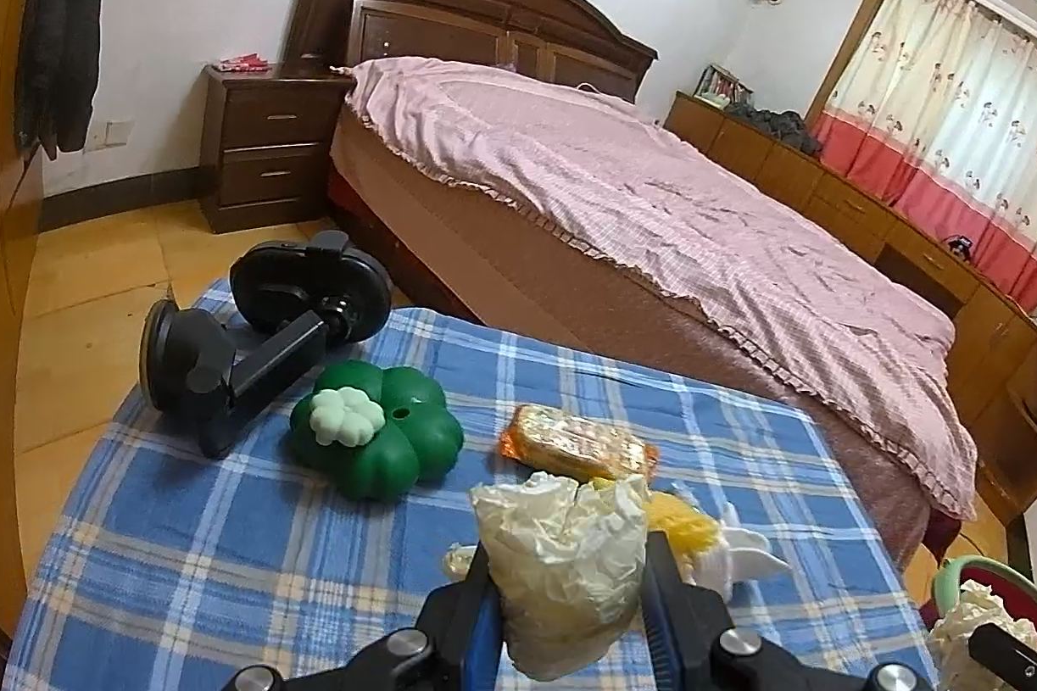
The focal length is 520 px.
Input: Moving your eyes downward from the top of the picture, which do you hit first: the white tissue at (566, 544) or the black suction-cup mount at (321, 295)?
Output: The black suction-cup mount
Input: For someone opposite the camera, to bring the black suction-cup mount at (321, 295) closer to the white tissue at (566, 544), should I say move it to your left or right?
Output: Left
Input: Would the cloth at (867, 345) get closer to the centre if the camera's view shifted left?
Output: No
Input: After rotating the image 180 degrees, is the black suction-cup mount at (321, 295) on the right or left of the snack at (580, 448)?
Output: Right
